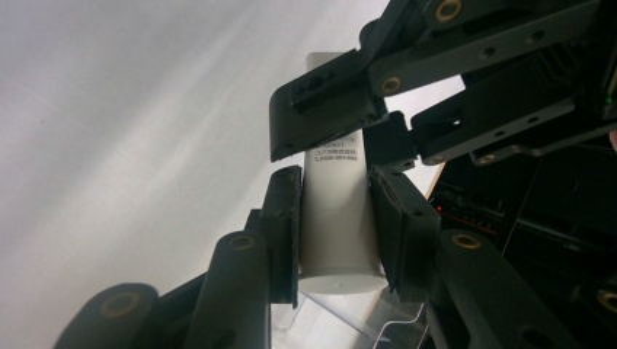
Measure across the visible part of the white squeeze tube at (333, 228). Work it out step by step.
Real size ≈ 4.0 cm
Opposite edges: (320, 146), (344, 292)
Size in pixels = √((344 − 320)² + (292 − 146)²) = 148 px
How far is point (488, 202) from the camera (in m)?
2.025
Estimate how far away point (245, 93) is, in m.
0.169
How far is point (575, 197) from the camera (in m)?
1.747
